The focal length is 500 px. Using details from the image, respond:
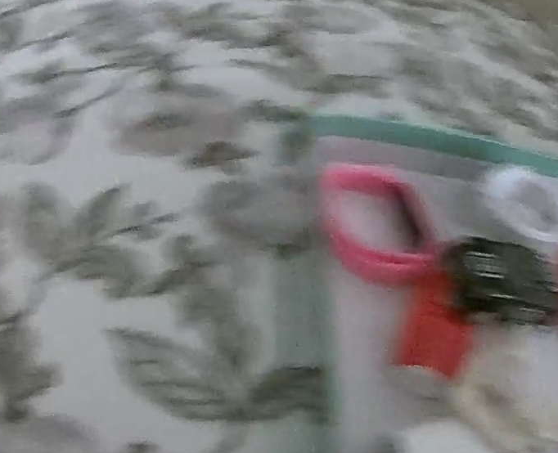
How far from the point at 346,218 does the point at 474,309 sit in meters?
0.07

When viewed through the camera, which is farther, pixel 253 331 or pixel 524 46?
pixel 524 46

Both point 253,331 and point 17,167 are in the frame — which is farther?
point 17,167

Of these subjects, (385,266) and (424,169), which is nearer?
(385,266)

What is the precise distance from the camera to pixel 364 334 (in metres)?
0.20

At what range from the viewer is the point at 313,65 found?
0.30 m

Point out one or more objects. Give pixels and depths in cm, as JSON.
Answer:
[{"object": "tray", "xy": [498, 149], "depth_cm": 24.6}]

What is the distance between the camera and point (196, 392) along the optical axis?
17.5 centimetres

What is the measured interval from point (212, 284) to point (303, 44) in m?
0.19

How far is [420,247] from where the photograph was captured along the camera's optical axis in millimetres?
213

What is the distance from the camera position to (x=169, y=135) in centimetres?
25.1

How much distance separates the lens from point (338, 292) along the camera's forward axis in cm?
20.4

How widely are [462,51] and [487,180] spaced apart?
0.564 feet

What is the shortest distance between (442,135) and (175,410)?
17.9 cm

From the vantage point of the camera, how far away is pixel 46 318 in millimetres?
185

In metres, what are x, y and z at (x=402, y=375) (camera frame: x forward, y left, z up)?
(0.175, -0.046, -0.053)

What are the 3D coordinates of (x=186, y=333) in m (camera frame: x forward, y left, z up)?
(0.189, 0.035, -0.041)

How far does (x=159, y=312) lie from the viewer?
193 mm
